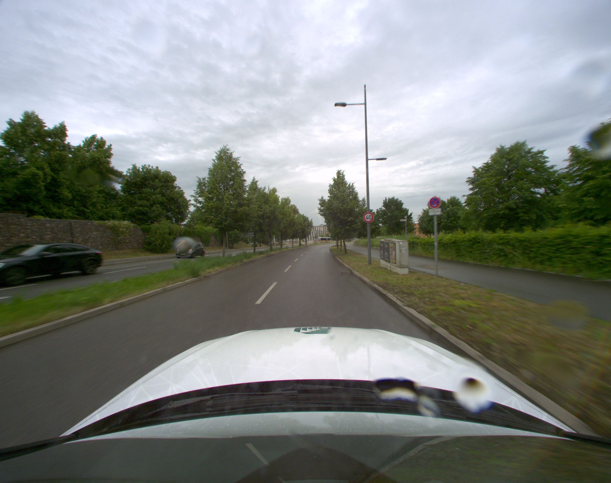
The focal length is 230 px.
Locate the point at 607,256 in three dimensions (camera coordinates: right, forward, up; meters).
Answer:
(8.42, 6.46, -0.47)

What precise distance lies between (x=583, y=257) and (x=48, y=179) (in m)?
34.8

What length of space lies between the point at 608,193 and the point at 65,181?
44.8 m

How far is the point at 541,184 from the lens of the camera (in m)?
20.7

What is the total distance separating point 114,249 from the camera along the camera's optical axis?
77.1ft

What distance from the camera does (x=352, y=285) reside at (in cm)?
774

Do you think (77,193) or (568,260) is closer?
(568,260)

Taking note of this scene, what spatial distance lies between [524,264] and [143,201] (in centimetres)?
3794

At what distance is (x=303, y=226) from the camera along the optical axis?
164 ft

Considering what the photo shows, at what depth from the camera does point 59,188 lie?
21740 mm

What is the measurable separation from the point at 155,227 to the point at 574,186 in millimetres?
40929

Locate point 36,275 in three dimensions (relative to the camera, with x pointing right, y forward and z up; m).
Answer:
(-11.14, 9.31, -1.40)

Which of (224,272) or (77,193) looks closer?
(224,272)

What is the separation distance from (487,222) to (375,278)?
22.9 meters

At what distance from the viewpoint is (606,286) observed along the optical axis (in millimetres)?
5682

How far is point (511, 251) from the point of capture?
31.2ft

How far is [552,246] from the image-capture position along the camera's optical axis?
7.94m

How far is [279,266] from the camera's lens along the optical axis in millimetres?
14457

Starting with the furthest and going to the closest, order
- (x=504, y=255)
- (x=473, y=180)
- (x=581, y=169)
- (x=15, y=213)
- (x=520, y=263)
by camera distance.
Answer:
(x=473, y=180) > (x=581, y=169) > (x=15, y=213) > (x=504, y=255) > (x=520, y=263)

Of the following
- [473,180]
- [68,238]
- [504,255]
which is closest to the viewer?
[504,255]

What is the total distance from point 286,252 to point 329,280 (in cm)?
2144

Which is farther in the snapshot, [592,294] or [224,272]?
[224,272]

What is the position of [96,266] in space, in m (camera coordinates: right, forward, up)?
(-11.23, 12.01, -1.37)
